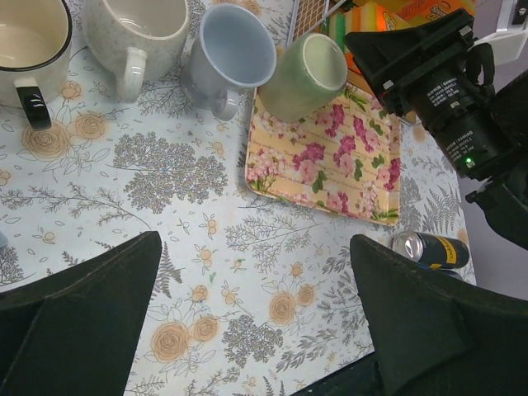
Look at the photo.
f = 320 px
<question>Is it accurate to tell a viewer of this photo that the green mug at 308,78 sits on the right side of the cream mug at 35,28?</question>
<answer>yes</answer>
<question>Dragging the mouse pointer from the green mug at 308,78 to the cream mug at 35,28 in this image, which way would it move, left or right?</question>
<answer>left</answer>
